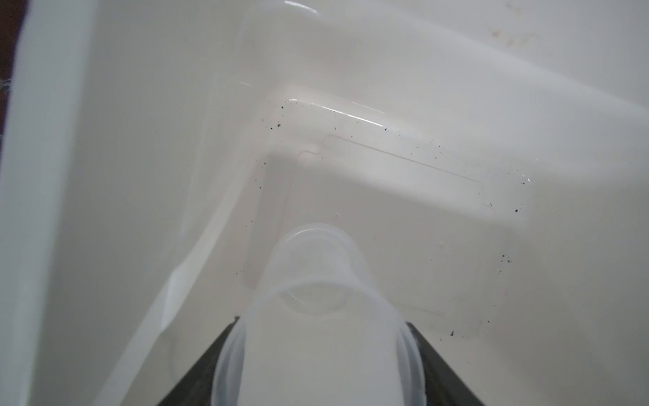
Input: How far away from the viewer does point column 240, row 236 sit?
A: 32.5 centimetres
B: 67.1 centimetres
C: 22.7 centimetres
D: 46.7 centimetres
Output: C: 22.7 centimetres
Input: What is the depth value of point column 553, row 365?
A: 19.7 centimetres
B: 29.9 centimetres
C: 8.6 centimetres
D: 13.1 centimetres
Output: A: 19.7 centimetres
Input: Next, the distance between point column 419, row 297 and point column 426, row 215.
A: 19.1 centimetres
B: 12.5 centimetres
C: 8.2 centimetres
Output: C: 8.2 centimetres
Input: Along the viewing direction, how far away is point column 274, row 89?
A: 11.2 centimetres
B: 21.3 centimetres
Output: B: 21.3 centimetres
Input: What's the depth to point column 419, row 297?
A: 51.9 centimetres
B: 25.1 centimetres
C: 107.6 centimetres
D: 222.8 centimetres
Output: B: 25.1 centimetres
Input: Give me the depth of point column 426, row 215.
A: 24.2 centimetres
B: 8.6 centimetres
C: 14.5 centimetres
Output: A: 24.2 centimetres
